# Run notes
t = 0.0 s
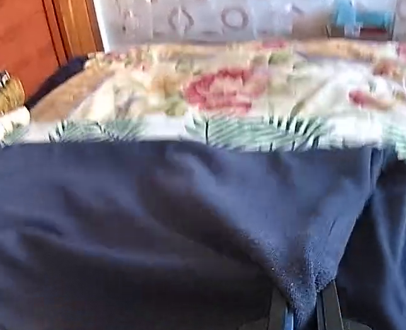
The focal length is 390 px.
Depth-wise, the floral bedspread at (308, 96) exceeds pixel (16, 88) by 44.1 cm.
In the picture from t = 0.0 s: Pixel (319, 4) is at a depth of 178.5 cm.
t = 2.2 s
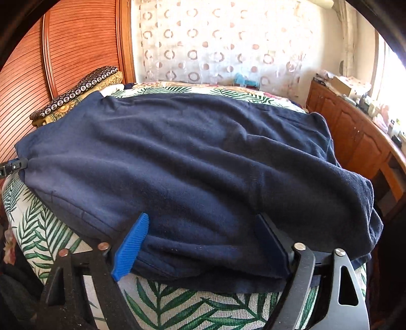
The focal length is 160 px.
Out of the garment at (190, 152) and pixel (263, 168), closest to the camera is pixel (263, 168).
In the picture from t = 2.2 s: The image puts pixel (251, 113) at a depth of 22.5 cm.
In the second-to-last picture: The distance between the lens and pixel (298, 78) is 111.0 cm.
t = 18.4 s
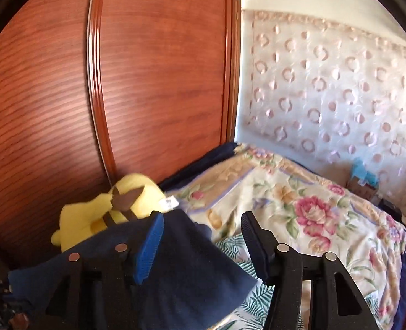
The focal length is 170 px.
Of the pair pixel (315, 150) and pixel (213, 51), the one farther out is pixel (315, 150).
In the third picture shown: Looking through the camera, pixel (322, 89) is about 106.5 cm away.
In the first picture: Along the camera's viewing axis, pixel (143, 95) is 120.7 cm out.
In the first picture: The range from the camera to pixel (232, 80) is 117.7 cm.
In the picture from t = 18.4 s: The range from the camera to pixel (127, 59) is 50.0 cm.
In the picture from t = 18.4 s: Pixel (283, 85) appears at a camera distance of 130.5 cm.
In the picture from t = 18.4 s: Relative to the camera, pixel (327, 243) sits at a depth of 49.4 cm.
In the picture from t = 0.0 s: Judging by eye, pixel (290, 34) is 192.6 cm from the camera.
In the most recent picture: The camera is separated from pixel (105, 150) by 58.3 cm.
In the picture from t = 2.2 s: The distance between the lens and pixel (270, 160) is 14.2 cm.
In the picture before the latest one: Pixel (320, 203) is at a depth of 9.9 cm.
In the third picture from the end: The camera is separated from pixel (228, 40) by 206.7 cm.
